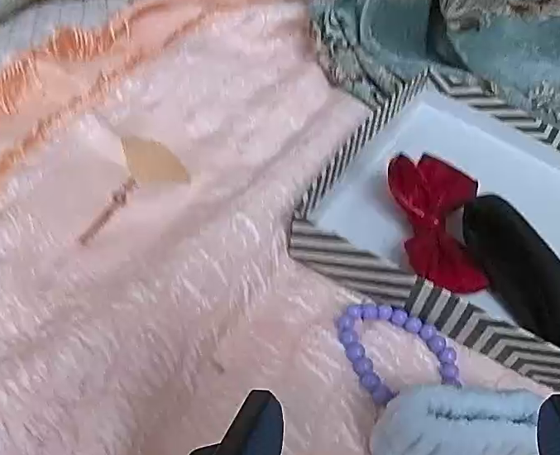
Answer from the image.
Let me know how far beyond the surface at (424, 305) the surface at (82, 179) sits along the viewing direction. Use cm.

7.2 cm.

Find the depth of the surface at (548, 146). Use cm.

39.2 cm.

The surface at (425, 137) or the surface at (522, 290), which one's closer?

The surface at (522, 290).

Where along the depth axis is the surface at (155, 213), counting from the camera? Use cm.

32.8 cm.

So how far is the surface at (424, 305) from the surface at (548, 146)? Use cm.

22.6 cm.

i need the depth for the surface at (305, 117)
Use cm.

41.4 cm.

